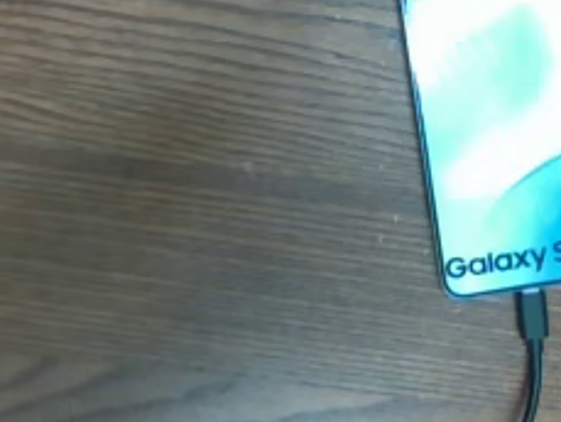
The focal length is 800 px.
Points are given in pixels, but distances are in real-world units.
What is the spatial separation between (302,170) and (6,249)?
13.1 centimetres

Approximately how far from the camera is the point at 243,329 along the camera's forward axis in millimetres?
349

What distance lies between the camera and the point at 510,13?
31.5 cm

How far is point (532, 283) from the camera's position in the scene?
0.33m

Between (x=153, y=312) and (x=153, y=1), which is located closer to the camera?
(x=153, y=1)

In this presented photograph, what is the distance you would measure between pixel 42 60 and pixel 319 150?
0.12 metres

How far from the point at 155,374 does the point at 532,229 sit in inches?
6.82

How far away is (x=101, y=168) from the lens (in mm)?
338

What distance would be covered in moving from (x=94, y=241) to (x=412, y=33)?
160mm

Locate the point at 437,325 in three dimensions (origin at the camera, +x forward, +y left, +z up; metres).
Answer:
(0.347, -0.068, -0.049)

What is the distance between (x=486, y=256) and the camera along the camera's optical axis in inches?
13.11

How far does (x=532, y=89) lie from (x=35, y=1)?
0.21 meters

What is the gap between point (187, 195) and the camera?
0.34m

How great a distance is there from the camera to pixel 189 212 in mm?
341

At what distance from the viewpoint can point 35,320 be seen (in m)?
0.35

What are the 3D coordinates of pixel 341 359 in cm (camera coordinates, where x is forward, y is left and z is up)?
(35.0, -2.7, -6.4)

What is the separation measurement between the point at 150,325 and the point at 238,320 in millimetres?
38

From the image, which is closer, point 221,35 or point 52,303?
point 221,35

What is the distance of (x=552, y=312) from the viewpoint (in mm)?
345

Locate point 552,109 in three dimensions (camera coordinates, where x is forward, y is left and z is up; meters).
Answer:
(0.321, -0.112, 0.042)

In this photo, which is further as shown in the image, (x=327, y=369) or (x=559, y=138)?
(x=327, y=369)
